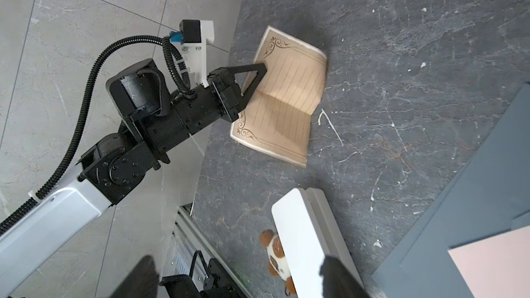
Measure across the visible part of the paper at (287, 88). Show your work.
True span ≈ 17.8 cm
Edges: (265, 153), (304, 42)
Span in pixels = √((304 − 265)² + (153 − 42)²) = 118 px
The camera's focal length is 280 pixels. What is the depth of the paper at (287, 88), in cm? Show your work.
Depth = focal length × true span ÷ span in pixels = 280 × 17.8 ÷ 118 = 42.2 cm
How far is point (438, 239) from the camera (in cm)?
29.9
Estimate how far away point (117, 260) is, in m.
0.717
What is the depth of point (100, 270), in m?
0.696
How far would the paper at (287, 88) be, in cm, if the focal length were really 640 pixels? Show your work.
Depth = focal length × true span ÷ span in pixels = 640 × 17.8 ÷ 118 = 96.5 cm
